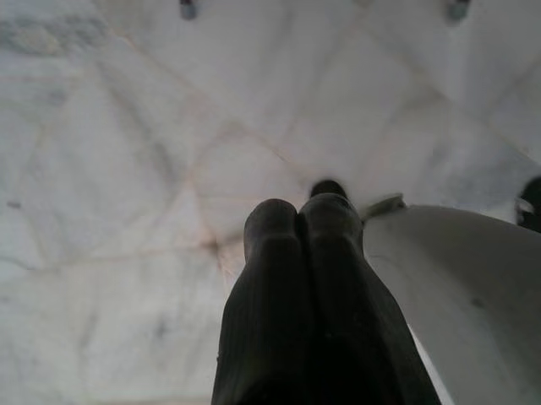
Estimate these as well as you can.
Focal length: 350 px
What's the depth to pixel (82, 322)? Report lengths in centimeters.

72 centimeters

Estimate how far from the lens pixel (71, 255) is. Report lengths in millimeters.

708 millimeters

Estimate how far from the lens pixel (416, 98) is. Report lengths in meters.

0.58 meters

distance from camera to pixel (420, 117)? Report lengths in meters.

0.58 meters

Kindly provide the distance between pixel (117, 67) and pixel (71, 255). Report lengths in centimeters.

39 centimeters

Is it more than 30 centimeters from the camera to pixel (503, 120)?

yes

